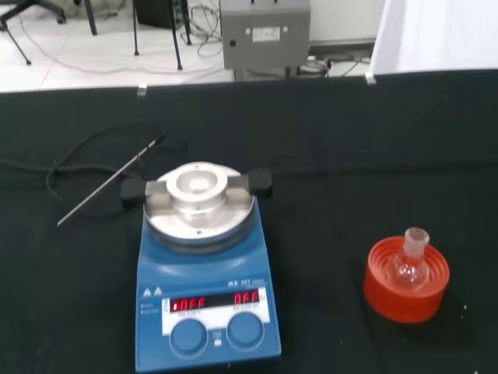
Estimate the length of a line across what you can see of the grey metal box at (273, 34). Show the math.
True span ~ 41.4 cm
Opposite edges: (222, 34), (308, 34)
Span in pixels = 308 - 222 = 86 px
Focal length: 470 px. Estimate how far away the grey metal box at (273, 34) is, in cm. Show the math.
Depth = focal length * true span / span in pixels = 470 * 41.4 / 86 = 226.3 cm
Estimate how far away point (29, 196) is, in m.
0.767
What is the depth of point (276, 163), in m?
0.824
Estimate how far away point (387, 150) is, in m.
0.846
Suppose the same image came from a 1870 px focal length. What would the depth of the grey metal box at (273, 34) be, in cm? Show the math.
Depth = focal length * true span / span in pixels = 1870 * 41.4 / 86 = 900.2 cm
